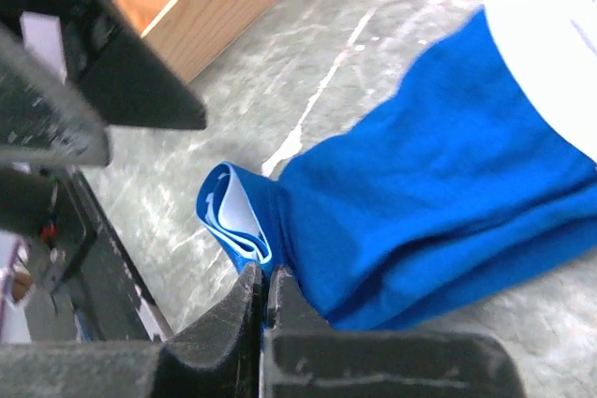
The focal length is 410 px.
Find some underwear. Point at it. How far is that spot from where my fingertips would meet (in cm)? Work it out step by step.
Where the fingertips would meet: pixel (273, 274), depth: about 14.9 cm
Underwear: pixel (466, 187), depth: about 13.8 cm
Ahead = object depth - fingertip depth = 13.8 - 14.9 = -1.1 cm
Right of the fingertips: about 6.6 cm
Down from the fingertips: about -3.1 cm
Total distance = sqrt(ahead^2 + right^2 + down^2) = sqrt((-1.1)^2 + 6.6^2 + (-3.1)^2) = 7.4 cm
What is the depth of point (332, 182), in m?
0.173
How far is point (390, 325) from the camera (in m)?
0.151
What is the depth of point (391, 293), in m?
0.145
